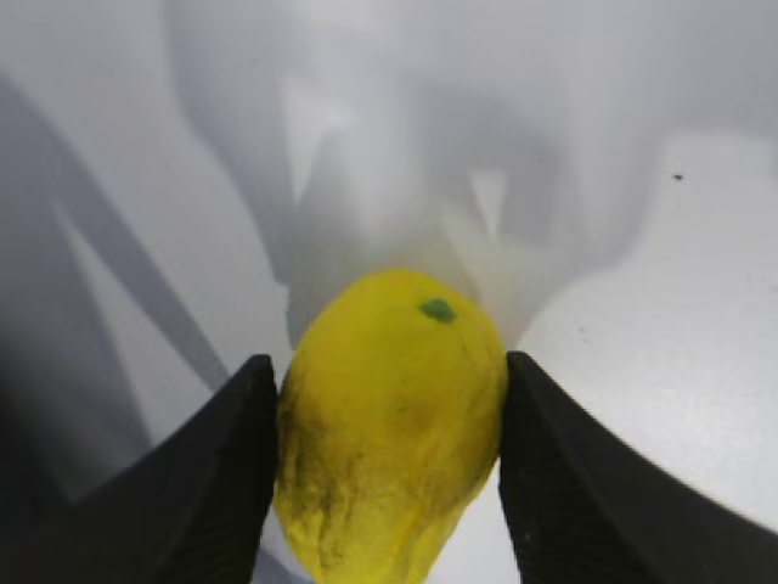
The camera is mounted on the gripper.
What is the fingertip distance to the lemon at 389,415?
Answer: 15 millimetres
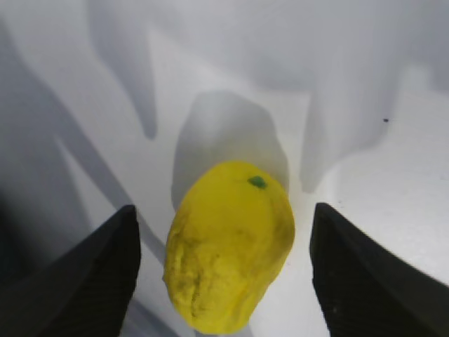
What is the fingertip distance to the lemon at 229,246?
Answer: 7 millimetres
